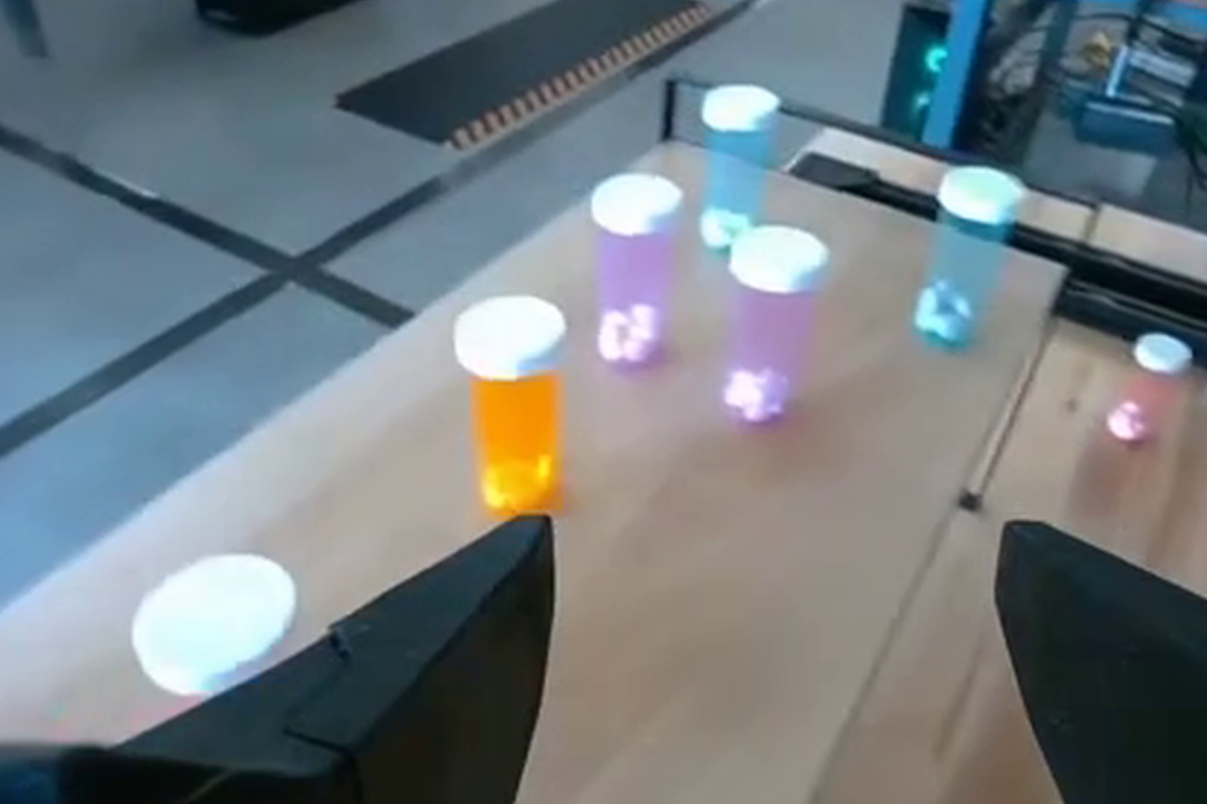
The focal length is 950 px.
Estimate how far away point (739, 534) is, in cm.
27.1
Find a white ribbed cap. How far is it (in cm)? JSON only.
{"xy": [776, 257], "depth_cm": 27.2}
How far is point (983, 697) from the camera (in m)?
0.40
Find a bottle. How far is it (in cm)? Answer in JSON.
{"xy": [511, 330], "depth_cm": 23.7}
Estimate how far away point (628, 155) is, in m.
2.46
